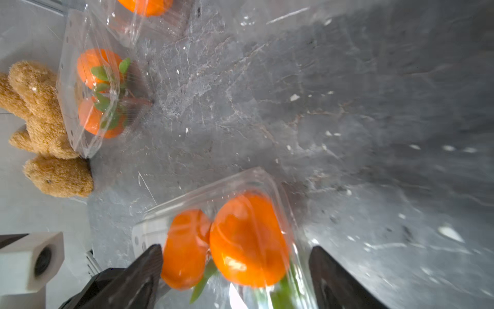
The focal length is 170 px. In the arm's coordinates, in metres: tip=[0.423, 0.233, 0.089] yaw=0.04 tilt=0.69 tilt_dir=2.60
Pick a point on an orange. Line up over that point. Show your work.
Orange: at (249, 249)
Where the gripper would land: (286, 208)
Gap right in the image: about -0.007 m
Gap up in the image: about -0.013 m
Image right, in the arm's axes = (cos(yaw), sin(yaw)) = (cos(0.04), sin(0.04)) = (0.999, 0.040)
Image up, in the arm's axes = (-sin(yaw), cos(yaw)) = (-0.040, 0.999)
Move = gap right * image right + gap up * image up = -0.007 * (0.999, 0.040) + (-0.013) * (-0.040, 0.999) = (-0.006, -0.013) m
Target = tip + move = (0.423, 0.233) + (-0.006, -0.013) = (0.417, 0.220) m
Distance to move = sqrt((-0.006)^2 + (-0.013)^2) = 0.014 m
Lined up already (within 0.02 m)? 0.014 < 0.02, so yes
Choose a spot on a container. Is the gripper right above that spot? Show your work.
Container: at (239, 223)
Where the gripper would land: (286, 208)
Gap right in the image: about -0.018 m
Gap up in the image: about 0.000 m
Image right, in the arm's axes = (cos(yaw), sin(yaw)) = (cos(0.04), sin(0.04)) = (0.999, 0.040)
Image up, in the arm's axes = (-sin(yaw), cos(yaw)) = (-0.040, 0.999)
Move = gap right * image right + gap up * image up = -0.018 * (0.999, 0.040) + 0.000 * (-0.040, 0.999) = (-0.018, -0.001) m
Target = tip + move = (0.423, 0.233) + (-0.018, -0.001) = (0.405, 0.232) m
Distance to move = sqrt((-0.018)^2 + (-0.001)^2) = 0.018 m
Lined up (within 0.02 m)? 0.018 < 0.02, so yes
